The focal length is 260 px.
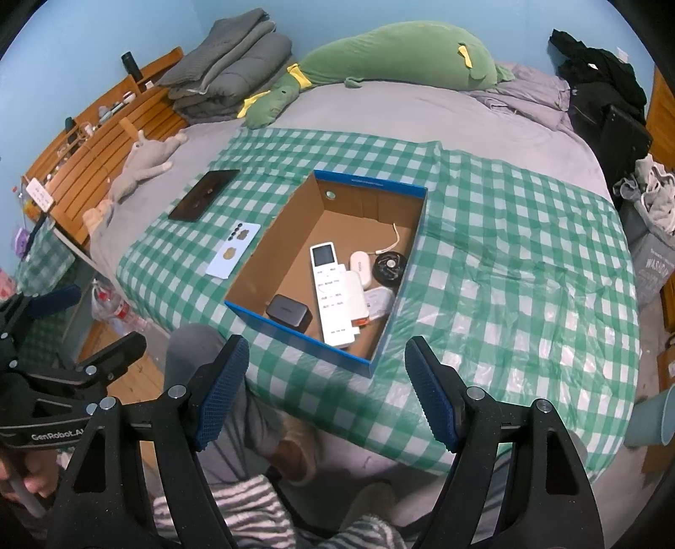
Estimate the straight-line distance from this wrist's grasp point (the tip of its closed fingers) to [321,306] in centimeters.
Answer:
24.0

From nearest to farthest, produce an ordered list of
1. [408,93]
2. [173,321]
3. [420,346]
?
[420,346], [173,321], [408,93]

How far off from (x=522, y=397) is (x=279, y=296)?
431 mm

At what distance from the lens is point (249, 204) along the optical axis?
0.646 m

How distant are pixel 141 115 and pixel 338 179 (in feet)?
4.155

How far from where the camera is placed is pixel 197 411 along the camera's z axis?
6.9cm

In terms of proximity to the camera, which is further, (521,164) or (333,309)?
(521,164)

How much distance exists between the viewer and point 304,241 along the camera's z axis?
0.527 meters

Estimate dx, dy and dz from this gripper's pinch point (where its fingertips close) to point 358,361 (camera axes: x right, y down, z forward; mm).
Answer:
(35, 63, 155)

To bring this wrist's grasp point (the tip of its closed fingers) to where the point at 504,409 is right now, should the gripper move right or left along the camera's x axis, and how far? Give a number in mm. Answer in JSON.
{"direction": "right", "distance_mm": 63}

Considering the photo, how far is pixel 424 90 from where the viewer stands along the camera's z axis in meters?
0.811

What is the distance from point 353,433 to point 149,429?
35.8 cm

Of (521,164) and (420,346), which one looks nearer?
(420,346)

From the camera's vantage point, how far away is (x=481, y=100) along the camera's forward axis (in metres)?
0.711

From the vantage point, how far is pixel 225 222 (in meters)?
0.630

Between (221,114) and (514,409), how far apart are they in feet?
4.688

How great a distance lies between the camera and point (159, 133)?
1.043 meters

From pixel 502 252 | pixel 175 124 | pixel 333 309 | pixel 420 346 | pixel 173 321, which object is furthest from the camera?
pixel 175 124

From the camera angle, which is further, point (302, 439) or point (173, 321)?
point (302, 439)

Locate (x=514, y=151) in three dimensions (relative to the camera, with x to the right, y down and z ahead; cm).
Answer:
(54.8, -35.5, 55.2)

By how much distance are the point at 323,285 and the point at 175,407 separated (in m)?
0.325

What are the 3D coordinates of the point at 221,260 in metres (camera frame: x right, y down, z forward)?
(-0.236, -0.029, 0.555)

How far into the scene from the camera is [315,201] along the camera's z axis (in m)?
0.526

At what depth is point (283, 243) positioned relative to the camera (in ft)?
1.519

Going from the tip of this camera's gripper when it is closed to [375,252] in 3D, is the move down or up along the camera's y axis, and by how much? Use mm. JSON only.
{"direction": "up", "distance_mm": 76}

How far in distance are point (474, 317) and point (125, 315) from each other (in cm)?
128.3

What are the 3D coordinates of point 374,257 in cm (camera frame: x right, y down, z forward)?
(8.9, -3.0, 48.0)
